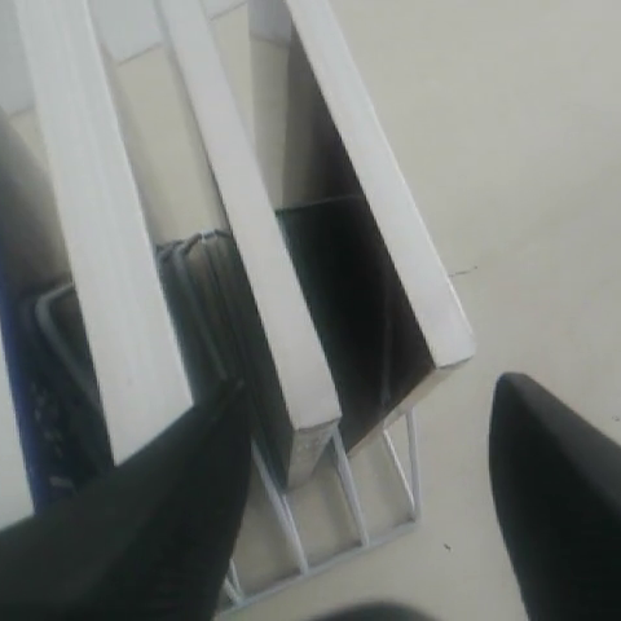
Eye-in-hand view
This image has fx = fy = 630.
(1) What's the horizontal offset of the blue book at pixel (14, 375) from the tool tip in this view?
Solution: Laterally, the blue book at pixel (14, 375) lies away from the gripper tips by 7.7 cm left.
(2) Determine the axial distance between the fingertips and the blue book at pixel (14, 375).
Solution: The gripper's remaining advance to be level with the blue book at pixel (14, 375) is 2.0 cm.
